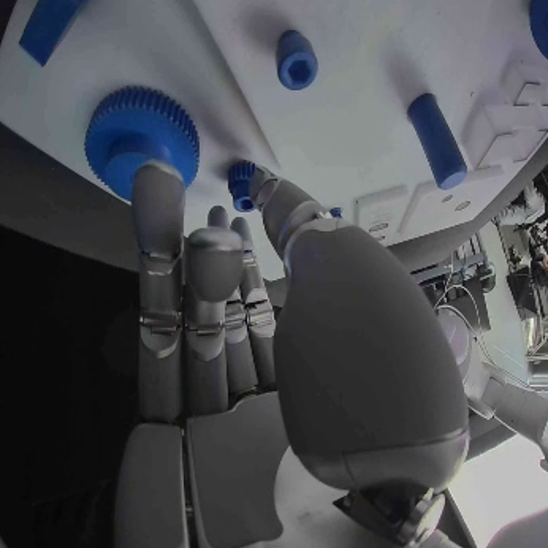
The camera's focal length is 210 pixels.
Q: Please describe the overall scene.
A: A grey robotic hand with jointed fingers reaches towards a white surface that holds several blue parts, including toothed wheels and cylindrical pieces. White fixtures are visible on the right side of the surface. Beyond its edge, part of another robotic arm and a cluttered background with cables can be seen.
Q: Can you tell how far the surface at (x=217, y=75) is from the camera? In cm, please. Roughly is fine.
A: 7 cm
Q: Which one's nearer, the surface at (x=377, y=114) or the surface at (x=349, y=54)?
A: the surface at (x=349, y=54)
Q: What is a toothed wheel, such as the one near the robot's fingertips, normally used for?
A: Transmitting rotational motion
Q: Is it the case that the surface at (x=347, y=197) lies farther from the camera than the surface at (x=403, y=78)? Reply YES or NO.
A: YES
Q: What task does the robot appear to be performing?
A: The robot appears to be handling or fitting blue gears on a white surface.
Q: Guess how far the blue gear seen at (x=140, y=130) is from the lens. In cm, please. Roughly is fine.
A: 8 cm
